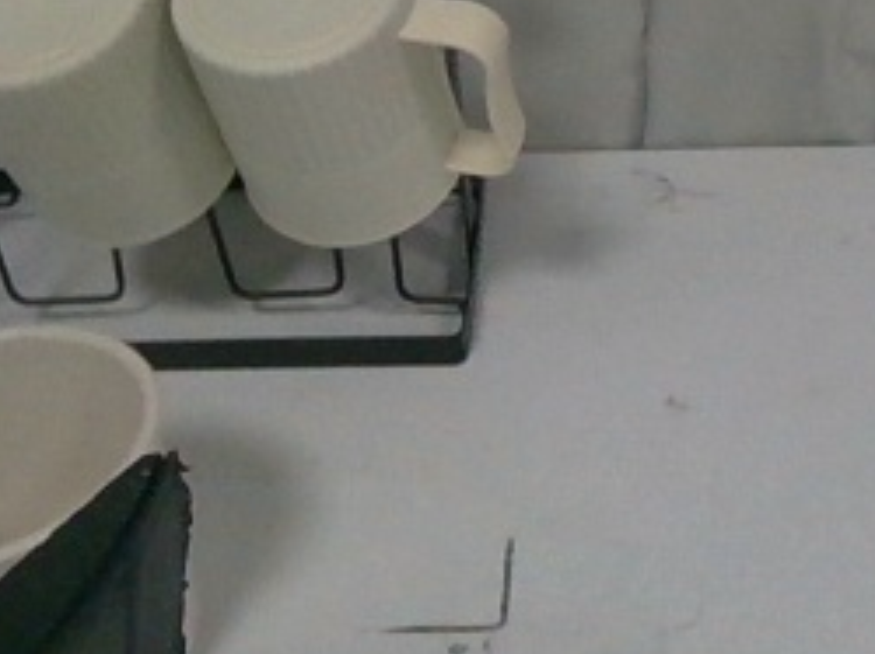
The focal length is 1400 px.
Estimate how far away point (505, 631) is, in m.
0.408
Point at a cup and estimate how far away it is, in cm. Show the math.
Location: (309, 26)
Opposite edges: (218, 118), (470, 4)
Size in the image = √((470 - 218)² + (118 - 4)²) = 277 px
True size ≈ 8.7 cm
Distance = focal length · true size / size in the image = 1400 · 8.7 / 277 = 44.0 cm
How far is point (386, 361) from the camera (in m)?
0.513
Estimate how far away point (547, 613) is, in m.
0.412
